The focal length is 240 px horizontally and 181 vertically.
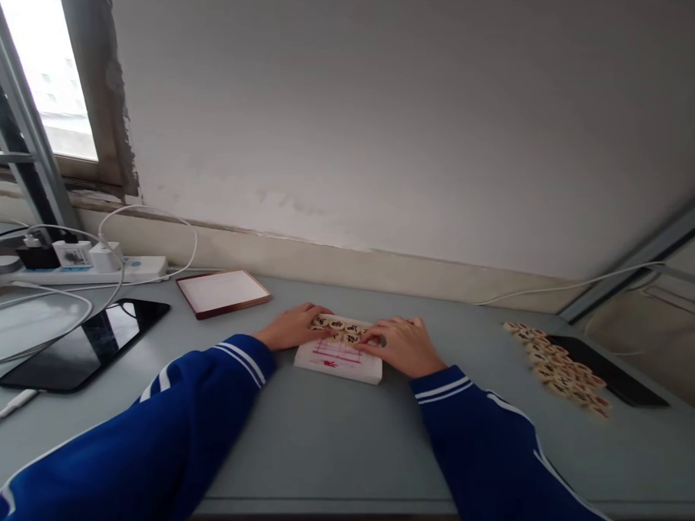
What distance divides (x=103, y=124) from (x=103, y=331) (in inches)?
23.71

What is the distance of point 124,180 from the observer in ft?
1.244

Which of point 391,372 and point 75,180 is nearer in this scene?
point 391,372

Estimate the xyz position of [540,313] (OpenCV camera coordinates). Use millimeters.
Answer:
(497, 181, 678)

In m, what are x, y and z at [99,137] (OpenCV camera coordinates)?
(-0.390, -0.256, 0.342)

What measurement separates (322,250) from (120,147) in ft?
1.320

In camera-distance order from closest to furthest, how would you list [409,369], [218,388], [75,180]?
1. [218,388]
2. [409,369]
3. [75,180]

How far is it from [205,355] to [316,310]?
176 millimetres

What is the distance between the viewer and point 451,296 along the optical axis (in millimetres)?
609

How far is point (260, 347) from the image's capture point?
0.283 m

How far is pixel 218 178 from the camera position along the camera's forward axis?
39.6 centimetres

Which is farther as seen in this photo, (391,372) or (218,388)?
(391,372)

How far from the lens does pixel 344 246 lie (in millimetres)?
498

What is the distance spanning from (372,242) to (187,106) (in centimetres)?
42.9

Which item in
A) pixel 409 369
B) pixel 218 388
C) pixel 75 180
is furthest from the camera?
pixel 75 180

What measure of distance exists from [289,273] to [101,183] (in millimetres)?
393

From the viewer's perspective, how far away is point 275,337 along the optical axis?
304mm

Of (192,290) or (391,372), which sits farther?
(192,290)

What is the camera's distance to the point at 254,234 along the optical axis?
17.96 inches

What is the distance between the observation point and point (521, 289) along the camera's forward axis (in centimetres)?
62.1

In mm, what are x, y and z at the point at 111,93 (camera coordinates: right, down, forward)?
(-331, -309, 304)

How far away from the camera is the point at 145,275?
1.289ft

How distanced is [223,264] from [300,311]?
22.8cm
